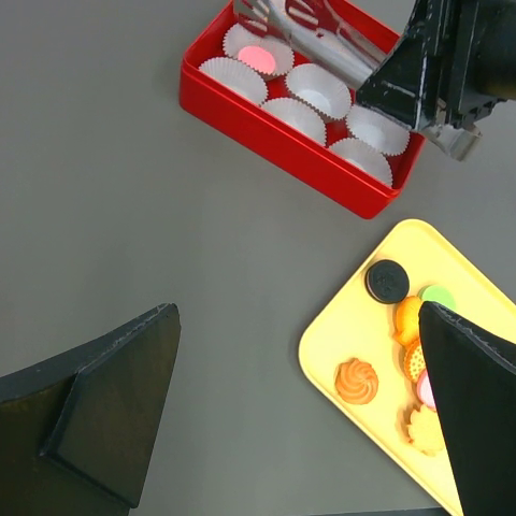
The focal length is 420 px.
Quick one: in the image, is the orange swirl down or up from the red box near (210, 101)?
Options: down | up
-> down
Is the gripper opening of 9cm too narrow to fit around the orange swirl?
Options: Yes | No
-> No
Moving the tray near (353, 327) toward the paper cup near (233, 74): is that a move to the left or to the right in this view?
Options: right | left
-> left
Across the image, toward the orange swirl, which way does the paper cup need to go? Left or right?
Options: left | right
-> right
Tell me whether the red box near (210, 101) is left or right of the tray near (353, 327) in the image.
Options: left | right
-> left
